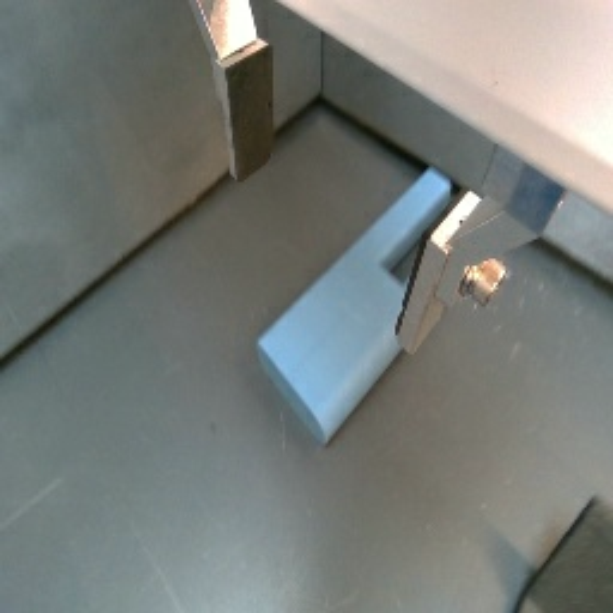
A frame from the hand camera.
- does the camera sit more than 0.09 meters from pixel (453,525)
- yep
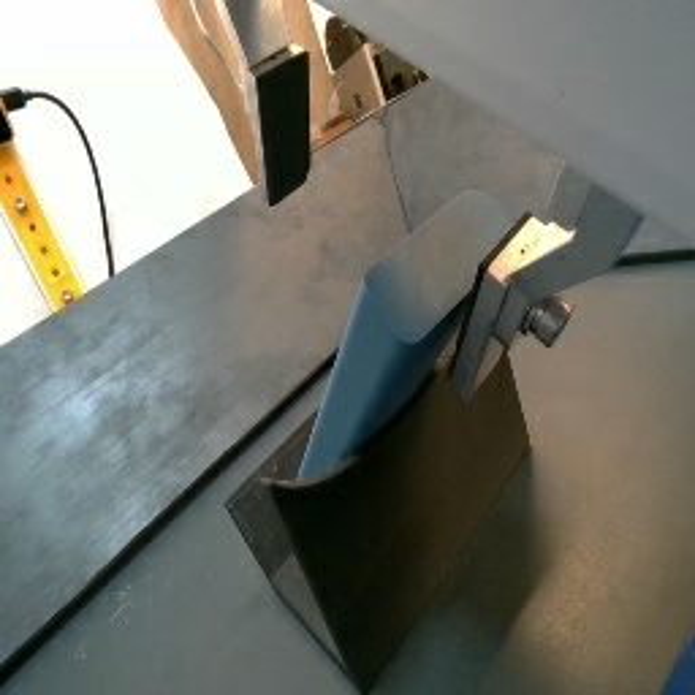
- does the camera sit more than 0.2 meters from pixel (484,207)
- nope
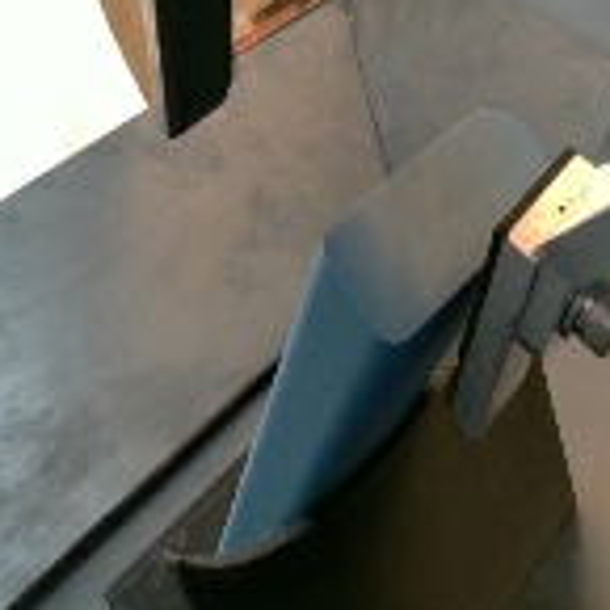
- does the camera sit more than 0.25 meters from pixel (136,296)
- yep
